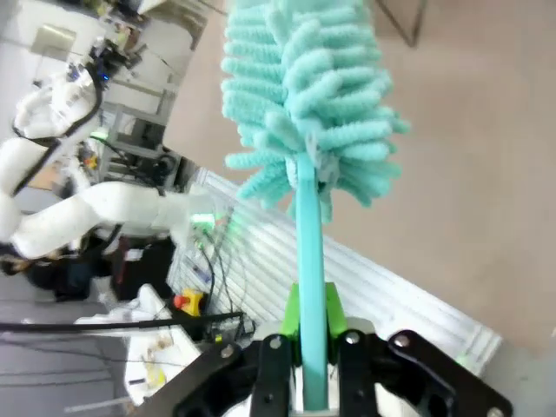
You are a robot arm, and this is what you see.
Query: Judging by depth only, is the surface at (128, 16) nearer to the viewer than the surface at (86, 294)? Answer yes or no.
Result: No.
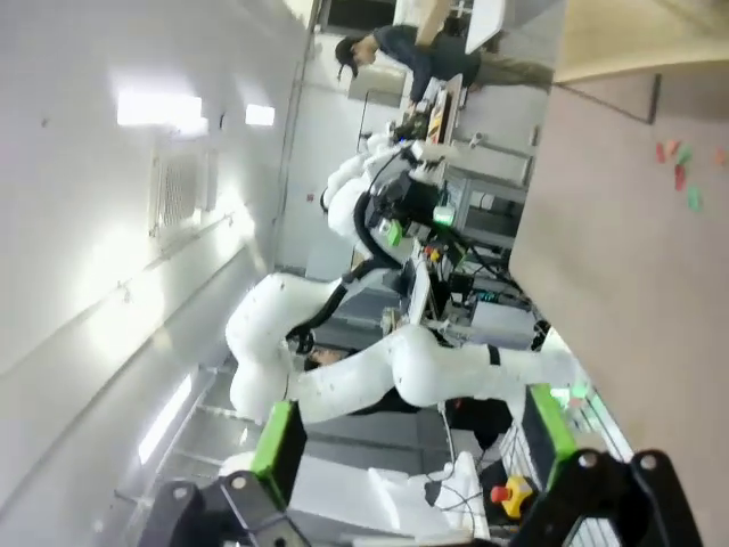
Query: Judging by depth only, is the surface at (134, 424) nearer to the viewer than the surface at (592, 46)? Answer yes or no.
Result: No.
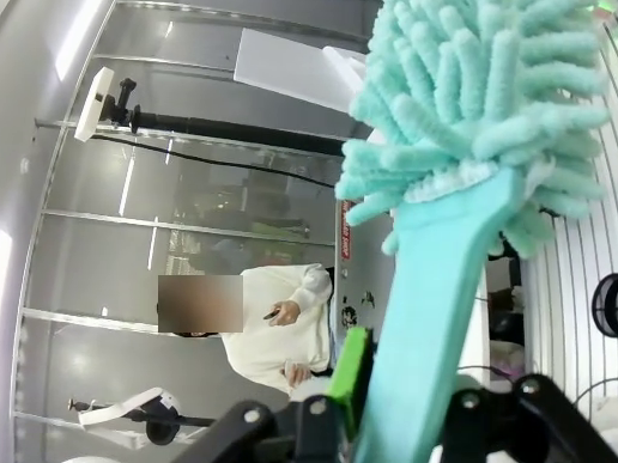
Query: Judging by depth only, is the surface at (20, 348) nearer to the viewer than the surface at (101, 92)? Answer yes or no.
Result: No.
